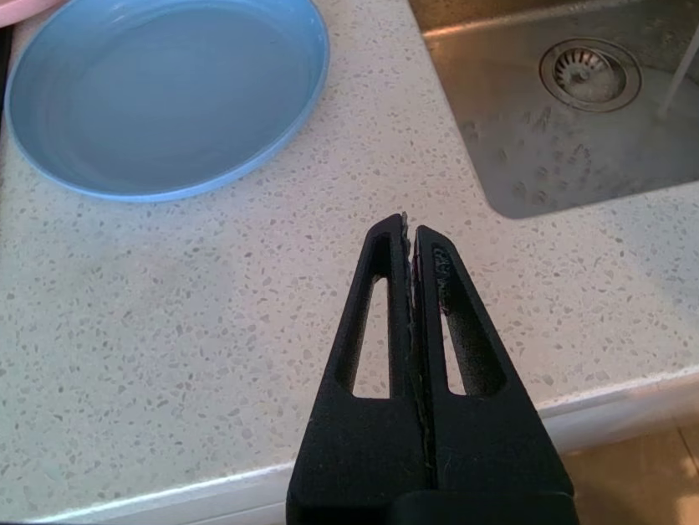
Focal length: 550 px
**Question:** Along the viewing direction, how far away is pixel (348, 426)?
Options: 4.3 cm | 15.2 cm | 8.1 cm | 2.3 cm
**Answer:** 8.1 cm

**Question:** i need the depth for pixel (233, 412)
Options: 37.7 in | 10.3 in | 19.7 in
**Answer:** 10.3 in

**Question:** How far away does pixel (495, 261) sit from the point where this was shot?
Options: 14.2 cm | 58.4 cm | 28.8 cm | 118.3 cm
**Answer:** 28.8 cm

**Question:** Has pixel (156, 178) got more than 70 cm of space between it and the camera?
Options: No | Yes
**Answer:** No

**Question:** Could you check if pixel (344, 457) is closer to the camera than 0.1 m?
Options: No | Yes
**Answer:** Yes

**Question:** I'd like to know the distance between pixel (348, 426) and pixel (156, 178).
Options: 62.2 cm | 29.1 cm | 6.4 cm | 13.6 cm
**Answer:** 29.1 cm

